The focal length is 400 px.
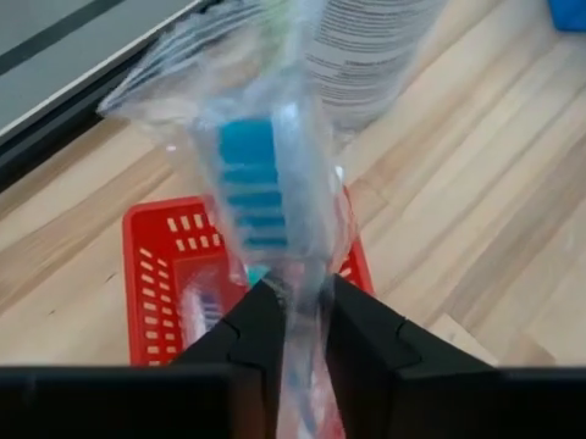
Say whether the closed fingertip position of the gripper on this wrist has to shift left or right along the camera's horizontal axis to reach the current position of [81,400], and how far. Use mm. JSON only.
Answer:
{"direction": "left", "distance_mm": 22}

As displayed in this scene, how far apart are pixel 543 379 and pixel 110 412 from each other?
0.04 m

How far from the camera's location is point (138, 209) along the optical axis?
187 mm

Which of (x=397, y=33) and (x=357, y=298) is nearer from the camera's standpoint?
(x=357, y=298)

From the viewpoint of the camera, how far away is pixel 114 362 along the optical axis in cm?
21.6

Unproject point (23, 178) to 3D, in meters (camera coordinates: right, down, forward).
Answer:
(-0.176, -0.027, 0.246)

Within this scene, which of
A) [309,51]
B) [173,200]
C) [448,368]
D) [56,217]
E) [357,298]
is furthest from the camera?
[56,217]

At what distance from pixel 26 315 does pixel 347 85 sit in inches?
9.10

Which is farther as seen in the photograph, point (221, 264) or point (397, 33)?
point (221, 264)

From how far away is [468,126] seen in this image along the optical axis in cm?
29.6

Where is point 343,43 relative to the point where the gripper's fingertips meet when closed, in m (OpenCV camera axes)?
(0.023, -0.111, 0.097)

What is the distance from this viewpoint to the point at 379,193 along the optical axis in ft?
0.89

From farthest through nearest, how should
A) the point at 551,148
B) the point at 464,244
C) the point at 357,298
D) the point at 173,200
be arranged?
the point at 551,148, the point at 464,244, the point at 173,200, the point at 357,298

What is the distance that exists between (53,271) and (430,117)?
27.5 centimetres

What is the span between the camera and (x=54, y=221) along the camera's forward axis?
23.9cm

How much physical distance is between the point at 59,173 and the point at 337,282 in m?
0.23

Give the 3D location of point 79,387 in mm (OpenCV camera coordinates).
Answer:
(-19, 15, 34)

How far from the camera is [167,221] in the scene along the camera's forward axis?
0.20m

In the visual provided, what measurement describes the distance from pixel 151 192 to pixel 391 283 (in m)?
0.16

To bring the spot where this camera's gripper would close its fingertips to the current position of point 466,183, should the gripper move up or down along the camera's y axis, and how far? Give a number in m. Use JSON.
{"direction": "up", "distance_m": 0.045}

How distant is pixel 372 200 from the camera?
267 mm

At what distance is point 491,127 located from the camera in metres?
0.30

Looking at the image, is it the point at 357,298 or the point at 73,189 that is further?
the point at 73,189

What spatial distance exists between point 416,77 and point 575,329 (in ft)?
0.66

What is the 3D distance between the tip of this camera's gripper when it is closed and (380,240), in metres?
0.16

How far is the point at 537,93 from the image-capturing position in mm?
313

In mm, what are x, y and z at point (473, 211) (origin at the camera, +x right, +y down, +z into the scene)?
(120, -5, 272)
